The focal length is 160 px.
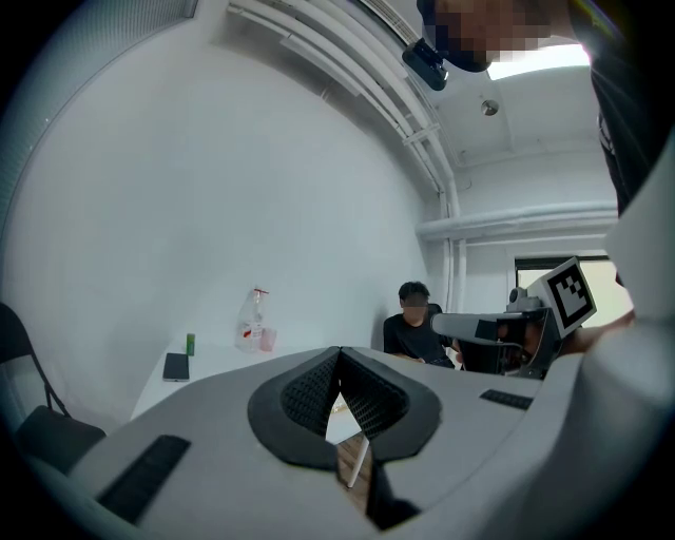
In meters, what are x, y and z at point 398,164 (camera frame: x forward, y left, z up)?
(1.774, -0.760, 1.353)

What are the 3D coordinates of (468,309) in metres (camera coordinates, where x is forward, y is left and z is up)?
(1.620, -1.598, -0.505)

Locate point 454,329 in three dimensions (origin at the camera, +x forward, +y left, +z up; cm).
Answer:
(14.4, -12.3, -6.6)

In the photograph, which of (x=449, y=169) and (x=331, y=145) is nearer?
(x=331, y=145)

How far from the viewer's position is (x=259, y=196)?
73.3 centimetres

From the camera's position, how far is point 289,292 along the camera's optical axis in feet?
2.746

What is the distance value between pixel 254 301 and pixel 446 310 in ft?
6.663

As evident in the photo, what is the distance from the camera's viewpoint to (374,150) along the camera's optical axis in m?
1.452

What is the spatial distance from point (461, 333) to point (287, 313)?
2.693ft

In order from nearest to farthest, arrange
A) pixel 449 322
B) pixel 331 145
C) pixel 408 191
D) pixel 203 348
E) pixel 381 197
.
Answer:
1. pixel 449 322
2. pixel 203 348
3. pixel 331 145
4. pixel 381 197
5. pixel 408 191

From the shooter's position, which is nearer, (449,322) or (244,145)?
(449,322)

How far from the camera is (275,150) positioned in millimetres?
779

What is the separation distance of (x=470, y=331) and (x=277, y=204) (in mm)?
916

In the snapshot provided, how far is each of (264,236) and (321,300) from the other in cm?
49.8

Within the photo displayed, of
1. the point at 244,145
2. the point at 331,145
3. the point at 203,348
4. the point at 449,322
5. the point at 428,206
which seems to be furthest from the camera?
the point at 428,206

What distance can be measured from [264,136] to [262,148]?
9.3 centimetres

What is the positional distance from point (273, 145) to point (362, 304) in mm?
1247

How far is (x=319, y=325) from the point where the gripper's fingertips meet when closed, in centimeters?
91.0

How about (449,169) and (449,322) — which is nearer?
(449,322)

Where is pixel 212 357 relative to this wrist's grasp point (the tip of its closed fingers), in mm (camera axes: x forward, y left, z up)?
(370, 504, -293)

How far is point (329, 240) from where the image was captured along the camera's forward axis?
1.028 metres

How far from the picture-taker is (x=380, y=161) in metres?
1.502

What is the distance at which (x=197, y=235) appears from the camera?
541 millimetres

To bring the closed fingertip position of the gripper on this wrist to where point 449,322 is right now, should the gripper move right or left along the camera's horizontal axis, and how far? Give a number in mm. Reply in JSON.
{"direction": "right", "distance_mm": 113}

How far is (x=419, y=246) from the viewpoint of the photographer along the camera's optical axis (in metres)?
1.995

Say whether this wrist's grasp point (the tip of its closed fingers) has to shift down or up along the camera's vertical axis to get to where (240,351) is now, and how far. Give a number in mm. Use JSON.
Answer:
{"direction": "down", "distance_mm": 321}

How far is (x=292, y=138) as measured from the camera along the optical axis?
0.849 meters
